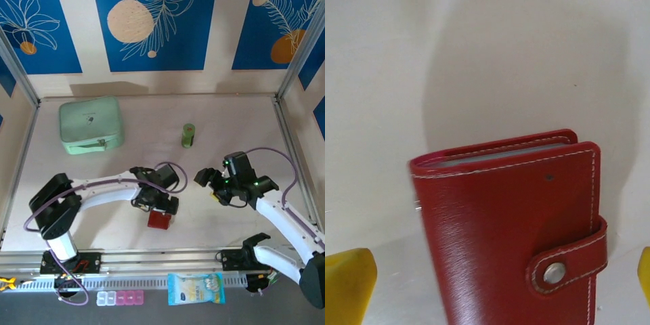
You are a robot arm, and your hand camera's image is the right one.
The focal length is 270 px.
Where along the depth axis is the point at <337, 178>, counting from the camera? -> 11 centimeters
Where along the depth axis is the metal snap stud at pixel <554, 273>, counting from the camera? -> 11 centimeters
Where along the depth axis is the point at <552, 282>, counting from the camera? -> 11 centimeters
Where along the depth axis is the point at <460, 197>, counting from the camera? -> 10 centimeters
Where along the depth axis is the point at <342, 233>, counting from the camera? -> 12 centimeters
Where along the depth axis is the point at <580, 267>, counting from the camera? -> 11 centimeters
